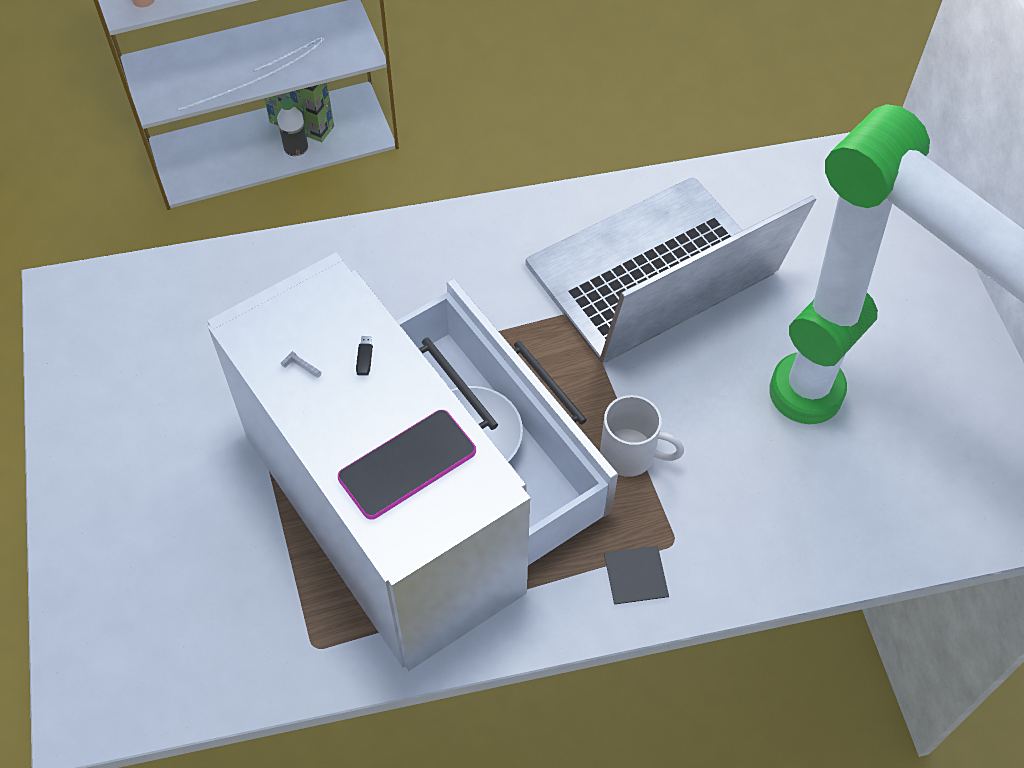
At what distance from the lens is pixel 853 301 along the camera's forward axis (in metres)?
1.53

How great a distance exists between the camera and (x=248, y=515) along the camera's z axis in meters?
1.66

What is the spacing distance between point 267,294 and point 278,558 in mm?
350

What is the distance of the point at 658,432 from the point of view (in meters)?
1.63

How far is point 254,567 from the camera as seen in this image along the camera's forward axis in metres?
1.62

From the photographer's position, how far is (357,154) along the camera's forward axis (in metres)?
3.23

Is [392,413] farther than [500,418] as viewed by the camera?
No

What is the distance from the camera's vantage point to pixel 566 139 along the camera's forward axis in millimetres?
3274

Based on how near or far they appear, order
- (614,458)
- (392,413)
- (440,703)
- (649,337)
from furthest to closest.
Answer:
(440,703)
(649,337)
(614,458)
(392,413)

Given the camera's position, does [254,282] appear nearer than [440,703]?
Yes

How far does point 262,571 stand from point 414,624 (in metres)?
0.27

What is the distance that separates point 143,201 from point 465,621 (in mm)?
1978

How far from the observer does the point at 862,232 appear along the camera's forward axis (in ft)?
4.69

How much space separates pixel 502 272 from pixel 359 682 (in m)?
0.65

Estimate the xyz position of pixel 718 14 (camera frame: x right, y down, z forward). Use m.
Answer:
(0.574, -1.028, 3.521)

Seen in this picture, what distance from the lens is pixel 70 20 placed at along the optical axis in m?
3.50

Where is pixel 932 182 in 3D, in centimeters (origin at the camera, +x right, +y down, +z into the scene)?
(44.1, -21.1, 132.7)
